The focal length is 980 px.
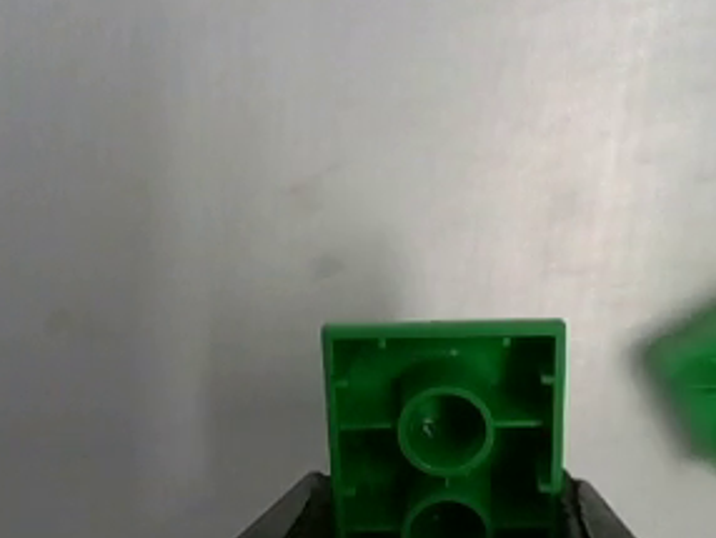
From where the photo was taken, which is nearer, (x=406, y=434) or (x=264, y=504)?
(x=406, y=434)

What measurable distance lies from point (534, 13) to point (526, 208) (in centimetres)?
4.0

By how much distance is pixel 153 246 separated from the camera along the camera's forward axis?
0.21 metres

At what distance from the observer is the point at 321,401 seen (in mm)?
215

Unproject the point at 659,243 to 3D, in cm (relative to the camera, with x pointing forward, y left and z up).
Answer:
(21.3, -6.7, 0.6)

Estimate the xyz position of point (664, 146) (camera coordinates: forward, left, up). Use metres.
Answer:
(0.212, -0.067, 0.027)

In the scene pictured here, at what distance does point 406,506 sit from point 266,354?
84mm

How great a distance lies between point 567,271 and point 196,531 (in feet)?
0.33

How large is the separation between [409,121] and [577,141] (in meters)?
0.04

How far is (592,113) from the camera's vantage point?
21.1 cm

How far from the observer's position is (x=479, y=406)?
13.0 centimetres

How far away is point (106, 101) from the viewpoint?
0.691 ft

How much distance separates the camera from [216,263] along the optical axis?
0.21 m

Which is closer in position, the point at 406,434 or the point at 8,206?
the point at 406,434

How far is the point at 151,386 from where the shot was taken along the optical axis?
215 millimetres

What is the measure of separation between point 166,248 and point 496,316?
71mm

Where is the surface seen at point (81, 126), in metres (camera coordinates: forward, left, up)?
(0.211, 0.055, 0.028)

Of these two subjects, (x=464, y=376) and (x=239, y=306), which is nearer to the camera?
(x=464, y=376)

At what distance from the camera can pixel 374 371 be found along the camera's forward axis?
13.9 cm

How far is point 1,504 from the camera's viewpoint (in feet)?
0.71

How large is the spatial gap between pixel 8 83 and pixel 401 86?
78 mm
